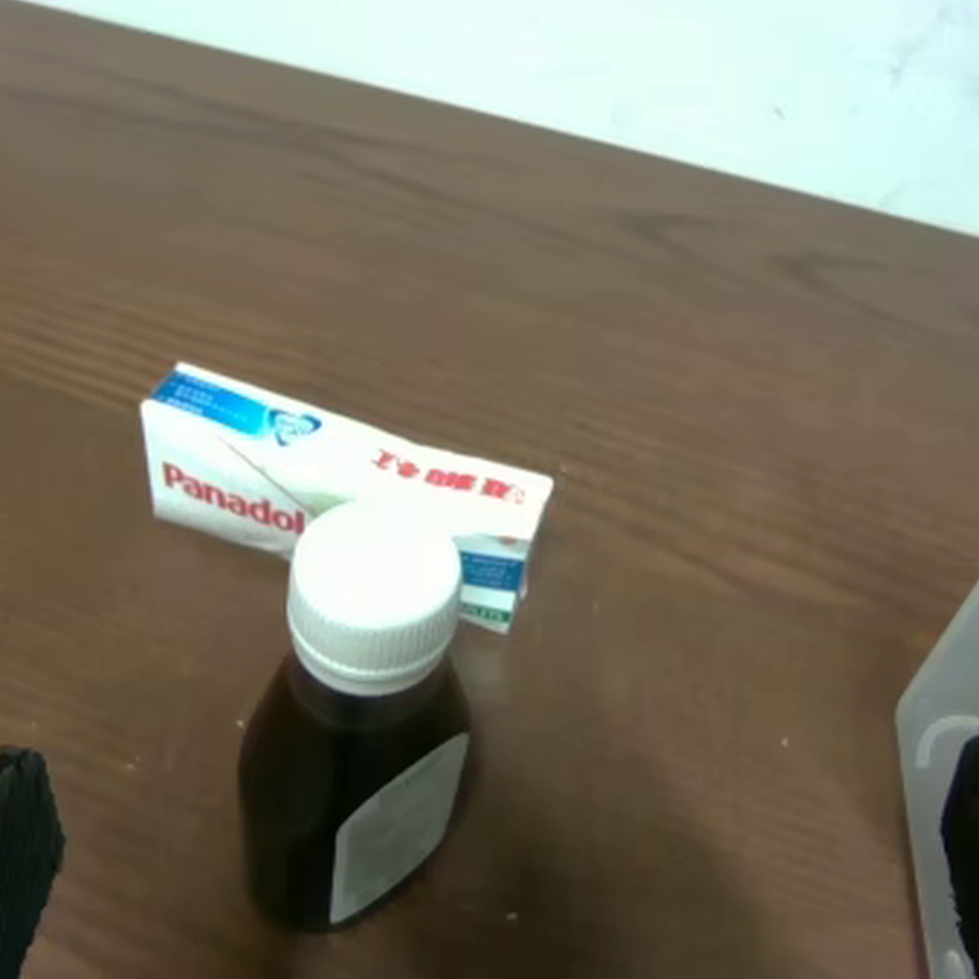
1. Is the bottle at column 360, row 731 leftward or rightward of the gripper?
Confirmed: left.
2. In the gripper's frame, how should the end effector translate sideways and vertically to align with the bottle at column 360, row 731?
You'd move 2.1 cm to the left and 4.7 cm down.
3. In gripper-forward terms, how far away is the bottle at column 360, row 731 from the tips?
About 6.1 cm.
